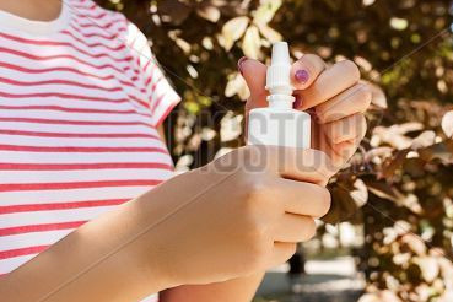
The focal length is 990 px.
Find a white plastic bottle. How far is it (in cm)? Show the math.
Location: (279, 108)
Opposite edges: (279, 42), (279, 145)
Apparent size = 145 - 42 = 103 px
True size ≈ 5.5 cm
Distance from the camera = focal length · true size / apparent size = 990 · 5.5 / 103 = 52.9 cm
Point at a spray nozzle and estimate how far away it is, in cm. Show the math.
Location: (280, 77)
Opposite edges: (279, 42), (280, 107)
Apparent size = √((280 - 279)² + (107 - 42)²) = 65 px
True size ≈ 3.5 cm
Distance from the camera = focal length · true size / apparent size = 990 · 3.5 / 65 = 53.3 cm
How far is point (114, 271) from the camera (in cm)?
48.9
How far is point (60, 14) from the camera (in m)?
0.71
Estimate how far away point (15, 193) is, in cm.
57.5
